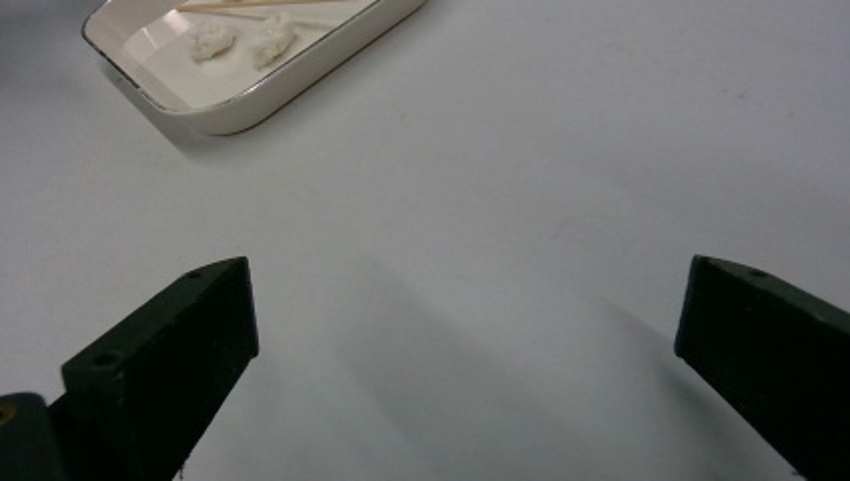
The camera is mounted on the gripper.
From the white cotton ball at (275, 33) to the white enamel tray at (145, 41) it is 0.098 m.
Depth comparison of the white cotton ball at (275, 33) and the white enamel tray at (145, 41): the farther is the white enamel tray.
